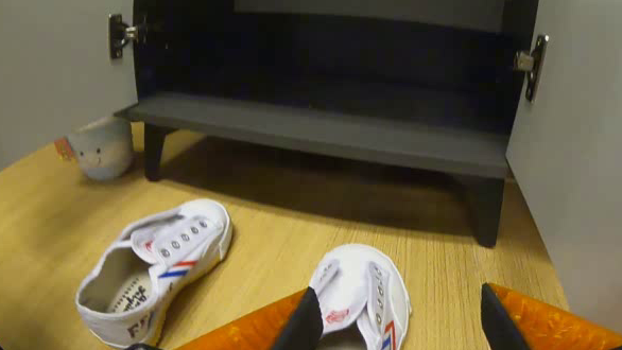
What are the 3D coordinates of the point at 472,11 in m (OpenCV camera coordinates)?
(0.256, -0.306, 0.450)

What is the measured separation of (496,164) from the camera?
0.282 meters

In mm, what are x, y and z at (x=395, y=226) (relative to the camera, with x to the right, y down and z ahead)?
(100, 73, 401)

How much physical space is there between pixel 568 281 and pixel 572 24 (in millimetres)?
196

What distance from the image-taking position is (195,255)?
29.6 centimetres

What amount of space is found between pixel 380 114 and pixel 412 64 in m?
0.206

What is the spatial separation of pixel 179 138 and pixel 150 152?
0.149 metres

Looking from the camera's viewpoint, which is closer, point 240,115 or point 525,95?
point 525,95

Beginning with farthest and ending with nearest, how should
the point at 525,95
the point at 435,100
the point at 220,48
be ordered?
the point at 220,48 > the point at 435,100 > the point at 525,95

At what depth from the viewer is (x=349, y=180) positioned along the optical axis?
1.601 feet

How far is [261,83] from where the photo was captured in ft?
1.665

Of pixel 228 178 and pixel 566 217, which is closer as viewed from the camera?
pixel 566 217

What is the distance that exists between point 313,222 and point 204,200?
133mm

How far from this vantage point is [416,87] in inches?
19.93

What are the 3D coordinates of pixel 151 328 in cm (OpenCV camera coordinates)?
(-14.3, 14.8, 23.9)

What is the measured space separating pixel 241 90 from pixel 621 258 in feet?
1.563

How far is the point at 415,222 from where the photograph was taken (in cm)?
40.5

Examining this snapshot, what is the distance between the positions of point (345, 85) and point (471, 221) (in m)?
0.294

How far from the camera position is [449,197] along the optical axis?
448 mm

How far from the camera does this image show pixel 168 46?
0.451 meters

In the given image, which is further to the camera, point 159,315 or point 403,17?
point 403,17

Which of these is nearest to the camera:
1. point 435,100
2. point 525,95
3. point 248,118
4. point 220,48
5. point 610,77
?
point 610,77

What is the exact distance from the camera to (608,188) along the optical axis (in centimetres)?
12.5
